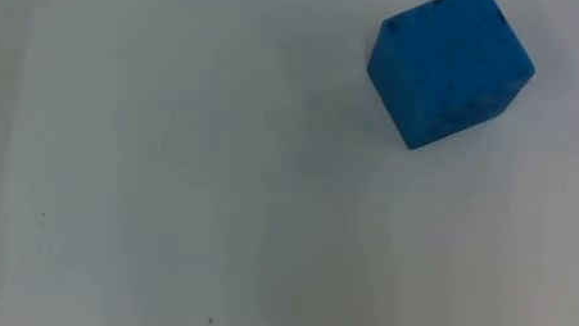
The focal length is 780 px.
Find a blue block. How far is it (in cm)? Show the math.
Position in the image: (449, 64)
Opposite edges: (380, 98), (513, 32)
Size in the image = sqrt((513 - 380)**2 + (98 - 32)**2) = 148 px
True size ~ 6.8 cm
Distance = focal length * true size / size in the image = 780 * 6.8 / 148 = 35.8 cm
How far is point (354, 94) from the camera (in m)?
0.401
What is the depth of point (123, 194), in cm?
39.6
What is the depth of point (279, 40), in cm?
41.4
